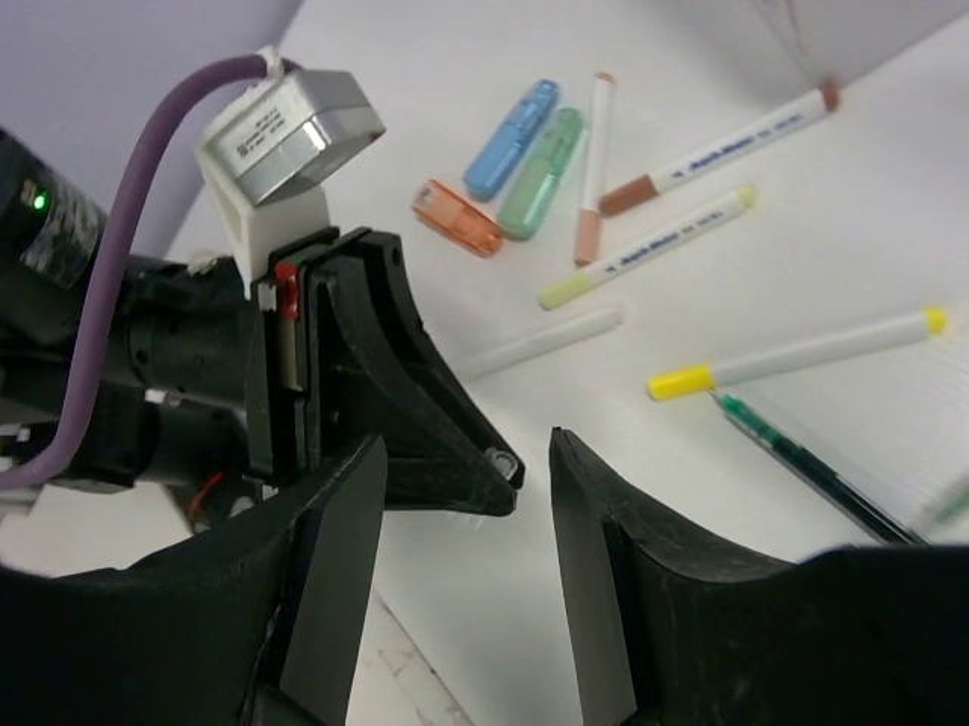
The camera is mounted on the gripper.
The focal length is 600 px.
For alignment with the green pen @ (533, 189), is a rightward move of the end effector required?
yes
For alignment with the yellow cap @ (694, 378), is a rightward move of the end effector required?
yes
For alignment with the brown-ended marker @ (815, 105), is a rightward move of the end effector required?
yes
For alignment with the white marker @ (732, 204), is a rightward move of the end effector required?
yes
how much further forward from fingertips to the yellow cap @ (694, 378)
0.096 meters
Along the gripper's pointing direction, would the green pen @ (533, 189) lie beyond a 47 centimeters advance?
no
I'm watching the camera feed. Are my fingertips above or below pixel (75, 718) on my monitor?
above
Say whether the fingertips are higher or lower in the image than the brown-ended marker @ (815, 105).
lower
